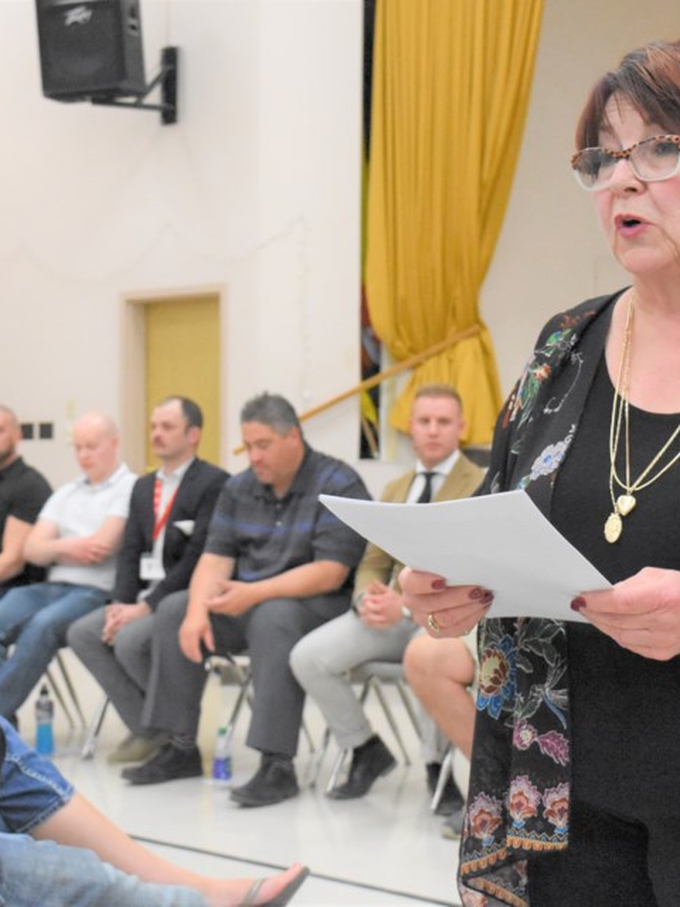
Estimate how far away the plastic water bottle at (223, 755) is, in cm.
528.9
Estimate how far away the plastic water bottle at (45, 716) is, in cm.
575.4
